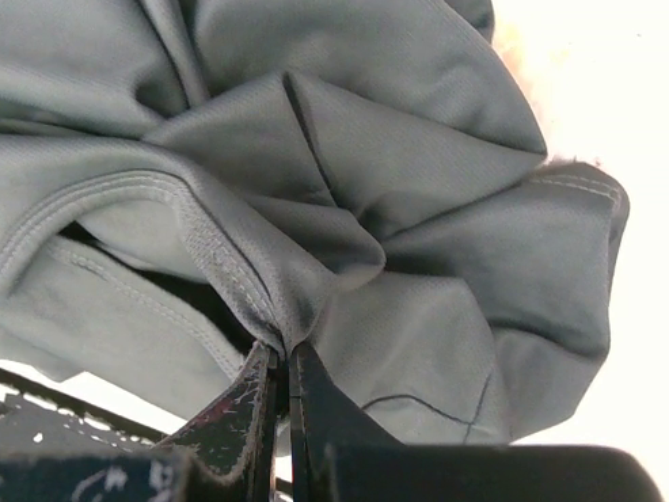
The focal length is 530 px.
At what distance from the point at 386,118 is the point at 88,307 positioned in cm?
13.5

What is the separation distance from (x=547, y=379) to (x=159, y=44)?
0.18 m

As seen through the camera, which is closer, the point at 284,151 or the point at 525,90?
the point at 284,151

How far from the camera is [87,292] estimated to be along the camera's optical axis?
0.660 feet

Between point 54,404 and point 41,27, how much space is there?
18.9 centimetres

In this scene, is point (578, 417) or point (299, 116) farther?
point (578, 417)

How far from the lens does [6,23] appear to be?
17.0 cm

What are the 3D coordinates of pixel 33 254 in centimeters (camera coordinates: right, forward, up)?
(-11.3, 19.3, -0.1)

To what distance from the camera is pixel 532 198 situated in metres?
0.19

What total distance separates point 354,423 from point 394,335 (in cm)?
10.2

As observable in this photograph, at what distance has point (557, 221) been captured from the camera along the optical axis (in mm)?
186

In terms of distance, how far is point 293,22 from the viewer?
173mm

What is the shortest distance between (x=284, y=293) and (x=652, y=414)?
16.9 cm

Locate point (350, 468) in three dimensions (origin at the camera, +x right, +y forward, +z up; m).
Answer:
(0.001, 0.033, -0.014)

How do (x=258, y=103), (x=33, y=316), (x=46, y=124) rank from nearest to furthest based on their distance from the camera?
(x=258, y=103), (x=46, y=124), (x=33, y=316)

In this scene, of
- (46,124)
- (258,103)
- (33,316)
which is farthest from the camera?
(33,316)

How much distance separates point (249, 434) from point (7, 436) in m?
0.27

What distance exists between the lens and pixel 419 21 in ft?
0.56

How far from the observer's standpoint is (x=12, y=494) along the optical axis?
0.03 metres

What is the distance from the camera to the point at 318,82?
0.17 metres

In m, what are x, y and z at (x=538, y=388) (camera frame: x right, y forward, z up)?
(0.079, 0.208, -0.054)

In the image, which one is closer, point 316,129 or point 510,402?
point 316,129

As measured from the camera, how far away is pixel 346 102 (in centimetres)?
17.0
